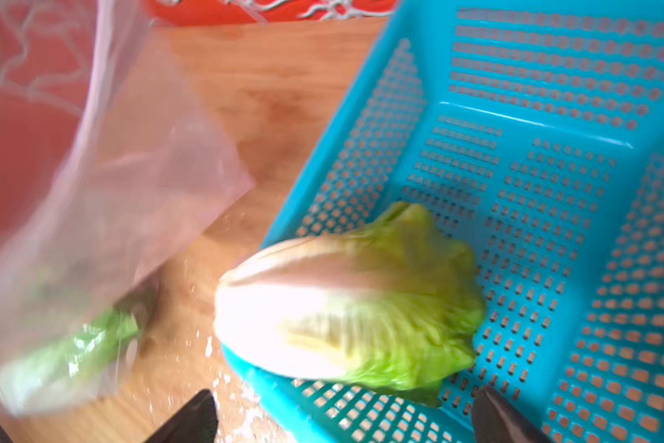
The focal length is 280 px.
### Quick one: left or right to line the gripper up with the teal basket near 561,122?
right

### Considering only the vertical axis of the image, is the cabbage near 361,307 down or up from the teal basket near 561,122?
down

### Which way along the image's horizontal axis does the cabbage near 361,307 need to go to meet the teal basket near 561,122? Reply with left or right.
right

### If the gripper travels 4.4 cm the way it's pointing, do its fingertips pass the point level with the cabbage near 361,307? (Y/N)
N

